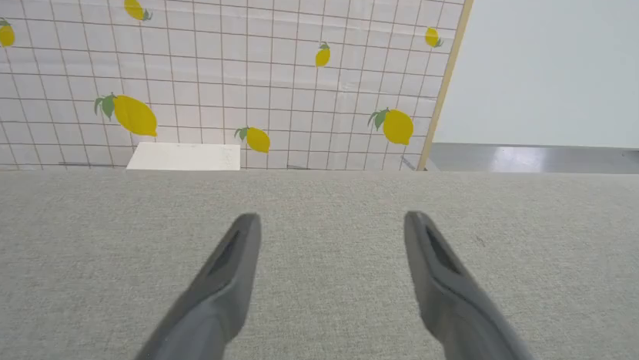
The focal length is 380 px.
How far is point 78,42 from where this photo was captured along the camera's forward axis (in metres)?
0.720

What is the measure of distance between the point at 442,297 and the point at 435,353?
0.482 feet

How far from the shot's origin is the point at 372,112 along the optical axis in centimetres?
90.5

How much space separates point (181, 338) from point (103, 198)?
28.9 cm

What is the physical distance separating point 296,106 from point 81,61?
0.438m

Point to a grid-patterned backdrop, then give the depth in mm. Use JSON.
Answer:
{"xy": [133, 49], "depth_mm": 744}

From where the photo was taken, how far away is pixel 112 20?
710 mm

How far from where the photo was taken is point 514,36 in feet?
3.475

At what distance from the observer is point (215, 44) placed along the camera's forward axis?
30.10 inches

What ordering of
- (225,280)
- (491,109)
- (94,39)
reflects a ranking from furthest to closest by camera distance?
1. (491,109)
2. (94,39)
3. (225,280)

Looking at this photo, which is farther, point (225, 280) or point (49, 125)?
point (49, 125)

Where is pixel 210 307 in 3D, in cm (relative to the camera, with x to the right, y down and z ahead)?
(-2.4, 2.8, 7.9)

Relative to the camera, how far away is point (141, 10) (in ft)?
2.329

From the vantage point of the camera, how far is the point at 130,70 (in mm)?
763

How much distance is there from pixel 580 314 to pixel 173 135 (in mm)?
814

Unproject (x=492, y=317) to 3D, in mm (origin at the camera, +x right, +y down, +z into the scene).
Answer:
(35, 28, 75)

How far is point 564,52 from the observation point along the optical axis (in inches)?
43.78

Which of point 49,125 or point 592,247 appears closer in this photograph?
point 592,247
